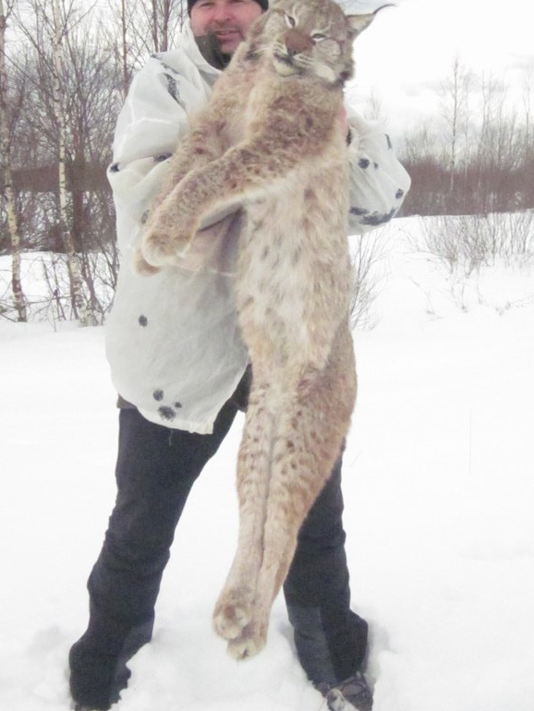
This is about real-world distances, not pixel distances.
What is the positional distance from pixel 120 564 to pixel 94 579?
0.21 meters

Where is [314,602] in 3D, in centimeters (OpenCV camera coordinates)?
(21, 104, 309)

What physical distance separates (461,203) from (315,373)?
881 inches

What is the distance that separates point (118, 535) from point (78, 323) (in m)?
11.9

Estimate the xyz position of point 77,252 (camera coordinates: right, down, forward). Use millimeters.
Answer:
(-3803, -2091, 13915)

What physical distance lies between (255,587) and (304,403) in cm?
47

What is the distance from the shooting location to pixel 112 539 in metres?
2.83

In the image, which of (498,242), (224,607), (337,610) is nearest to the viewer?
(224,607)

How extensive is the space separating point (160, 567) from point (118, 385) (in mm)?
875

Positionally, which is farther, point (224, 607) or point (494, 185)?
point (494, 185)

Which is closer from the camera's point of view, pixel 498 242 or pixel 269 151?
pixel 269 151

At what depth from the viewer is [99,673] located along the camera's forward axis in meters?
2.96

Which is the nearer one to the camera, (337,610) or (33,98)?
(337,610)

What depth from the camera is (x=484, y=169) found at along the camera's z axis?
23.4 m

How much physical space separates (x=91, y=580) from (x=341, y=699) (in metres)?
1.12

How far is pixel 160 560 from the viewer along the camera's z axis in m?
2.91

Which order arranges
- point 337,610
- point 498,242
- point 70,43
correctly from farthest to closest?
point 498,242, point 70,43, point 337,610

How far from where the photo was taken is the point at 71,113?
41.4 ft

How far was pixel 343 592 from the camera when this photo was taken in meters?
3.10

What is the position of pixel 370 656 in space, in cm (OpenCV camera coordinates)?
(48, 136, 335)

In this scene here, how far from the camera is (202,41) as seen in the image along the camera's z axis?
2.32 metres

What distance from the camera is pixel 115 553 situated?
9.23 ft

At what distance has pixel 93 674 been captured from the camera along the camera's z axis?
2.95 metres
